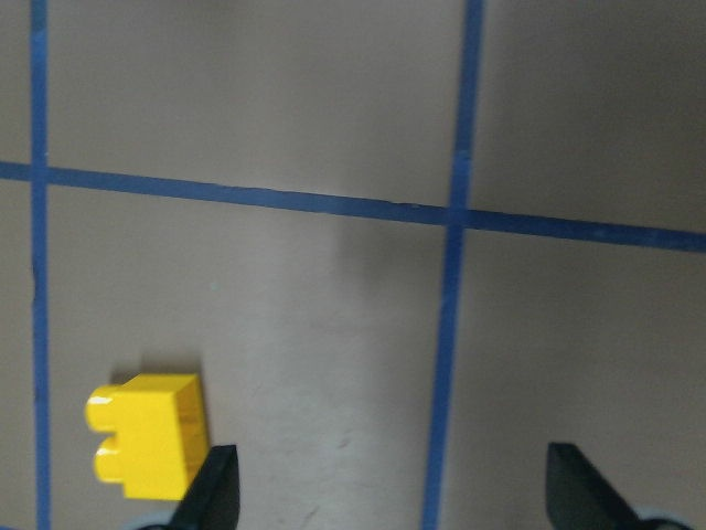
The camera is separated from point [342, 407] by 11.5 inches.
Point [665, 246] has a depth from the camera of 10.3 inches.
The actual distance between point [665, 246] and point [641, 116] is close to 2.6 inches.
The photo places point [441, 211] at a depth of 10.7 inches.
Point [152, 485] has a depth from the camera of 11.2 inches.
